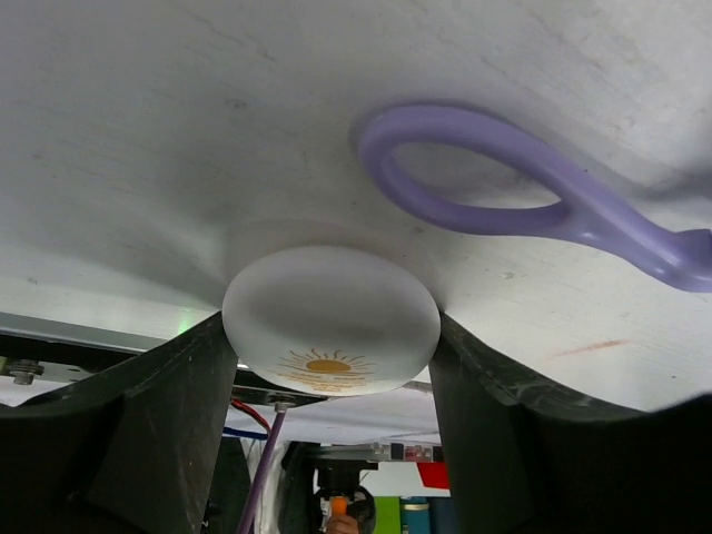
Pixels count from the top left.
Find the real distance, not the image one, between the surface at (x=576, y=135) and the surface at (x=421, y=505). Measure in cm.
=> 241.7 cm.
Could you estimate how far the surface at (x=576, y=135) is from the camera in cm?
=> 6.6 cm.
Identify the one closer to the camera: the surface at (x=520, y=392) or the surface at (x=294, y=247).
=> The surface at (x=520, y=392).
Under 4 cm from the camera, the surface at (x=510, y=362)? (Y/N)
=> N.
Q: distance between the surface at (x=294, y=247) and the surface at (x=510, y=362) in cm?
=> 5.6 cm.
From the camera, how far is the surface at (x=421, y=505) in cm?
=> 214.9 cm.
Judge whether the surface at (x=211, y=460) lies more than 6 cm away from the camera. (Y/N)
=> Y.
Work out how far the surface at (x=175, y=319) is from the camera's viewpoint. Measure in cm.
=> 16.5 cm.
